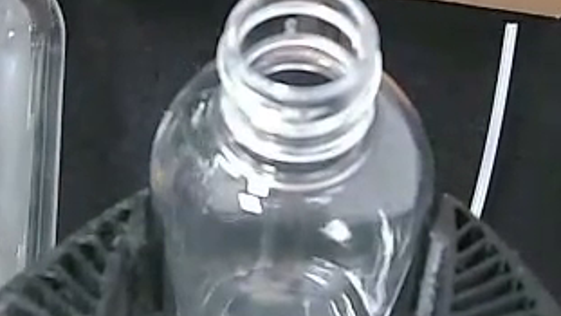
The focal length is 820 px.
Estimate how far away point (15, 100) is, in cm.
20.8
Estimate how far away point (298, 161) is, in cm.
11.0
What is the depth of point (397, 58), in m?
0.240
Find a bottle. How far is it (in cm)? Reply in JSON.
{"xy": [294, 161], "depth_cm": 11.0}
